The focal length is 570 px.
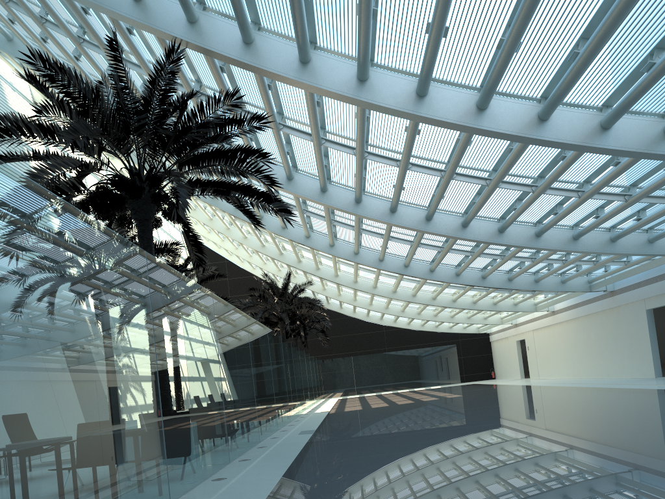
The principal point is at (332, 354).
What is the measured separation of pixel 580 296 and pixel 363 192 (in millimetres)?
12881

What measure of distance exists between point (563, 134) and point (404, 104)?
249cm

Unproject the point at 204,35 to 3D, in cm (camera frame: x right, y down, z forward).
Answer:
(-203, -506, 897)

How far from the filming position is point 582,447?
6666 millimetres

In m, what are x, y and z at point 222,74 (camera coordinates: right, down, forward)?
(-2.07, -5.27, 10.64)

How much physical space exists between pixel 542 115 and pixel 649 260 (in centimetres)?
1134

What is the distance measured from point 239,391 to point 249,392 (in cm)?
92

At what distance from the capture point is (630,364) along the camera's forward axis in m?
20.0

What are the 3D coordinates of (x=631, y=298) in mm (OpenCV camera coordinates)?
(10243, -1929, 19392)

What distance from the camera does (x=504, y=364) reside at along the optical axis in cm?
3647

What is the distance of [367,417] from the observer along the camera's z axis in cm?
1609

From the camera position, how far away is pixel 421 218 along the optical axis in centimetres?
1485

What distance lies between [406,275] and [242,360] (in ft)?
38.1

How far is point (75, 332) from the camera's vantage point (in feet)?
13.8

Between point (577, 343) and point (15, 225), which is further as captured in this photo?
point (577, 343)

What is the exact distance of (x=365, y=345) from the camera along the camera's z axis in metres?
39.6

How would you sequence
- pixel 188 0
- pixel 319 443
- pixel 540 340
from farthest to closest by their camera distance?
pixel 540 340, pixel 319 443, pixel 188 0

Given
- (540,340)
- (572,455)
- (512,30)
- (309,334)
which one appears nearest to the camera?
(572,455)

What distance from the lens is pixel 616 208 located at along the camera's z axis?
482 inches

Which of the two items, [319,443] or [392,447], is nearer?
[392,447]

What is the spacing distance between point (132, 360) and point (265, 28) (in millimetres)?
6506

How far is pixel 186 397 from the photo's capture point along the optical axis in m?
6.79

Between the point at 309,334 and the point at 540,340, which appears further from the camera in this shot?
the point at 309,334
